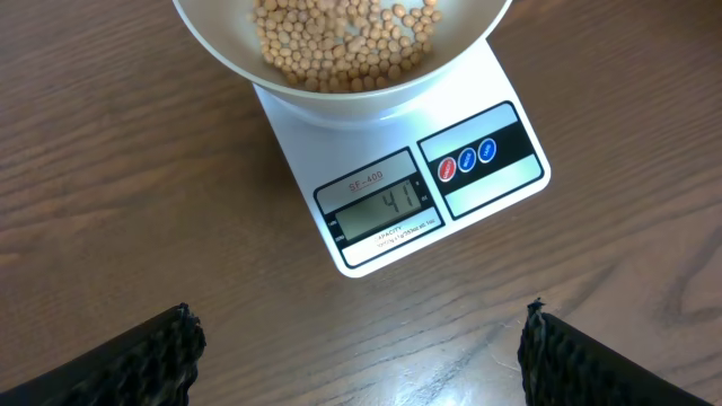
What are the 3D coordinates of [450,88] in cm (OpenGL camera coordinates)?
(5.6, 7.5, -23.7)

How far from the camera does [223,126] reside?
0.259m

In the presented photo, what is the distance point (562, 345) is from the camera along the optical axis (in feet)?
0.276

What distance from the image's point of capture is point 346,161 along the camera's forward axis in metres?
0.231

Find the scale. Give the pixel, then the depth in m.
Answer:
(495, 197), 0.234 m

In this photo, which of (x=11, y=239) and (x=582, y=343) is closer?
(x=582, y=343)

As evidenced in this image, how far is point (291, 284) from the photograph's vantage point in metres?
0.245

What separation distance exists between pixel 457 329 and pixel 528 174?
111mm

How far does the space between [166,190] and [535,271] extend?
0.258 m

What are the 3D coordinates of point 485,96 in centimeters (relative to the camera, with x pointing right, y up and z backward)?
(7.9, 6.9, -23.6)

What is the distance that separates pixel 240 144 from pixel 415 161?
123mm

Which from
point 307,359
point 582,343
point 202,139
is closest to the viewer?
point 582,343

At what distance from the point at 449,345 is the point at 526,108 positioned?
0.171 m

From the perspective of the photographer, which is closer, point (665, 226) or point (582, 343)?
point (582, 343)

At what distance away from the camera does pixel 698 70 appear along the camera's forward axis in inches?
10.12

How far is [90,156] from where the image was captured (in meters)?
0.259

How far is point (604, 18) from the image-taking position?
0.265 metres

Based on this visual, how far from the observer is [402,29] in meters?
0.222
